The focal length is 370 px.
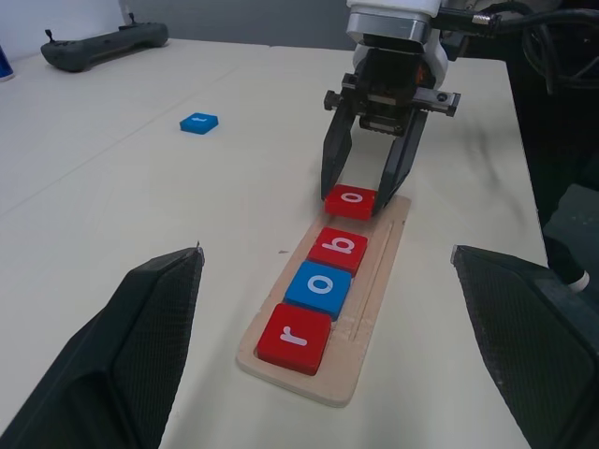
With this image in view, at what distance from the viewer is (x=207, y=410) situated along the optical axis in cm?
16.0

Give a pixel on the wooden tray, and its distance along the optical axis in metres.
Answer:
(373, 310), 0.196 metres

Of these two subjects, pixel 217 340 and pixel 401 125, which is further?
pixel 401 125

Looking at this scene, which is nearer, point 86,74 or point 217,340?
point 217,340

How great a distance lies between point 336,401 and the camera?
0.159m

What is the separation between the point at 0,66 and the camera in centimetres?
54.6

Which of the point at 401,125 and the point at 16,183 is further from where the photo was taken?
the point at 16,183

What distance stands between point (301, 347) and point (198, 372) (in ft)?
0.165

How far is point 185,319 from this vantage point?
0.291ft

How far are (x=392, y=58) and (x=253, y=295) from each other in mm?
175

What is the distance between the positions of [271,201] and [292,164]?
0.059 meters

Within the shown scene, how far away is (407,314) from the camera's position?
0.651ft

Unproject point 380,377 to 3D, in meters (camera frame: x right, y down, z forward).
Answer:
(0.038, 0.071, 0.171)

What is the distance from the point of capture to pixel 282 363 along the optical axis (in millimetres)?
170

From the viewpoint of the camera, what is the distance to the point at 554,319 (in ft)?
0.213

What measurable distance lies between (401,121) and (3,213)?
0.303 metres

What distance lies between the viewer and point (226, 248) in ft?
0.798

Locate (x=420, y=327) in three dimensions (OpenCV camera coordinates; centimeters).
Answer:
(6.3, 5.3, 19.2)
